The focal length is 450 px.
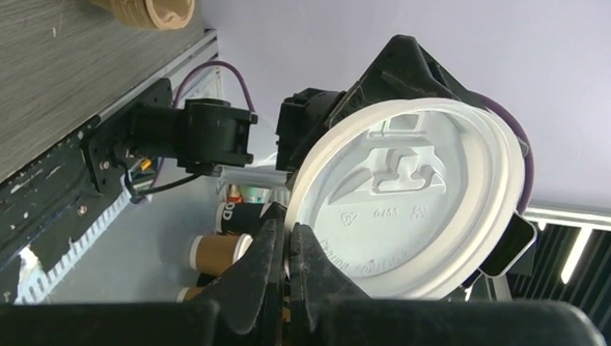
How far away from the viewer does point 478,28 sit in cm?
70.5

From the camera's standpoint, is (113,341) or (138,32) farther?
(138,32)

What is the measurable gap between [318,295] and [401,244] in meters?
0.099

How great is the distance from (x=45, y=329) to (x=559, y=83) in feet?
2.734

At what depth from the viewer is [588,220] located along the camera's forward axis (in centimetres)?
84.8

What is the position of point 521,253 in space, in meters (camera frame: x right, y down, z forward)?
(0.134, 0.050, 0.283)

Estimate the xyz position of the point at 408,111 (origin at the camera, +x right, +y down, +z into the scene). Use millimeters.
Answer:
(34, -20, 149)

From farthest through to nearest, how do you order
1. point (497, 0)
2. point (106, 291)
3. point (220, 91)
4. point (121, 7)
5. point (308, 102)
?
point (220, 91)
point (497, 0)
point (106, 291)
point (121, 7)
point (308, 102)

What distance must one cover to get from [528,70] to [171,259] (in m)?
0.653

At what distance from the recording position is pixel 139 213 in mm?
601

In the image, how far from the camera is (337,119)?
240 millimetres

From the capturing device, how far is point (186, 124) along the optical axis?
0.513 meters

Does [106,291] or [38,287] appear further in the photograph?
[106,291]

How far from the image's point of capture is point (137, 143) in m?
0.540

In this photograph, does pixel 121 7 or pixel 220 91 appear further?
pixel 220 91

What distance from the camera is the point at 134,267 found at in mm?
602

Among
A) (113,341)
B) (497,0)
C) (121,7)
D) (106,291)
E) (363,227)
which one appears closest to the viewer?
(113,341)

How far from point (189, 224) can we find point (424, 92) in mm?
640

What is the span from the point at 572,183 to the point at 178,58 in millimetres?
717

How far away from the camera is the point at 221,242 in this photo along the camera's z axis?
0.806 m

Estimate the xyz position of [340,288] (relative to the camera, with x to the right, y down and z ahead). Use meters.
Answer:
(0.007, 0.022, 0.087)

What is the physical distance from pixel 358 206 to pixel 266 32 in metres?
0.656

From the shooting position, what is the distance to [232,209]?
3.069 ft
